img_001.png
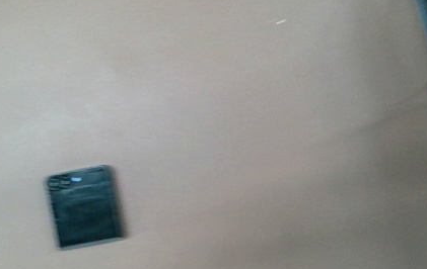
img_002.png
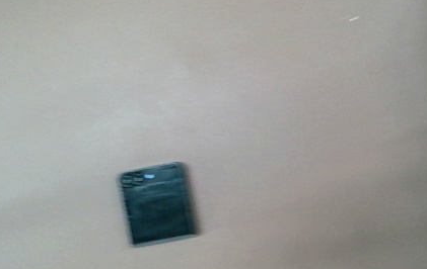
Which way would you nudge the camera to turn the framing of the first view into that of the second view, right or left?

left

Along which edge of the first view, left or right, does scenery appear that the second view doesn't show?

right

